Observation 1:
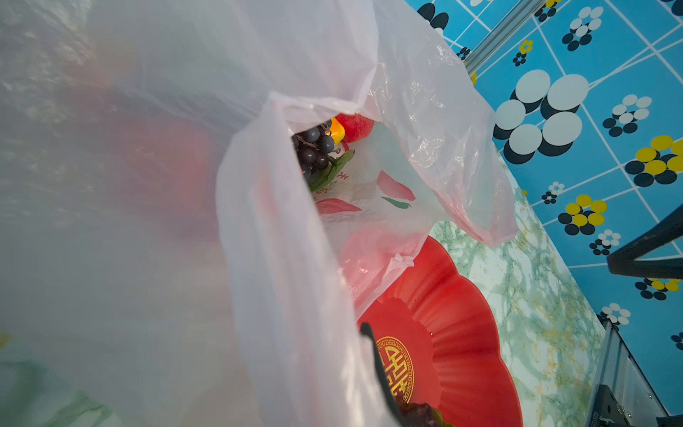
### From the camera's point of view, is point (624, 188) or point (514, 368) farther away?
Point (624, 188)

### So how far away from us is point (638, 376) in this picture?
52.7 centimeters

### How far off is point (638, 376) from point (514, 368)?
46.3 centimeters

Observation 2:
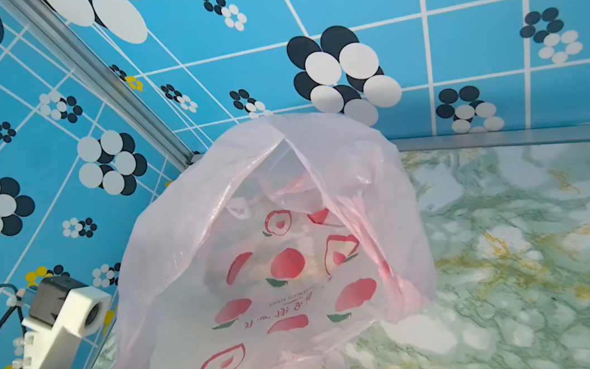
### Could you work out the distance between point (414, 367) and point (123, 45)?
66.0 centimeters

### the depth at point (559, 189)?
43.1 centimeters

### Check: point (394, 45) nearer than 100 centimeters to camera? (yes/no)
Yes

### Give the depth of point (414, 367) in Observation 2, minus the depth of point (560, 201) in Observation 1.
-22.9 centimeters

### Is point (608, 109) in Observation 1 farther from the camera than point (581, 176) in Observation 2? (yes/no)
Yes

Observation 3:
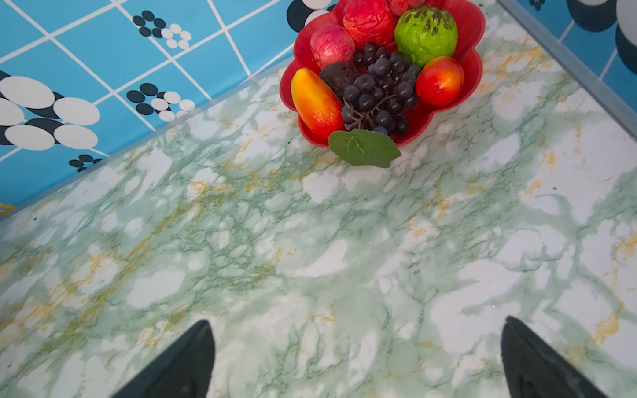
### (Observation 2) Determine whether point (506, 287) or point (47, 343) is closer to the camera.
Point (47, 343)

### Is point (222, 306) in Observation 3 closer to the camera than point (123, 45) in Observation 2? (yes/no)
Yes

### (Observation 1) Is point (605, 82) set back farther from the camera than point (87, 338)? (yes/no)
Yes

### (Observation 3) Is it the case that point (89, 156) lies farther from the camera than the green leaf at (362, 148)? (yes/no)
Yes

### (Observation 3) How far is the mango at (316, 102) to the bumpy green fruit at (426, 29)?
14.2 centimeters

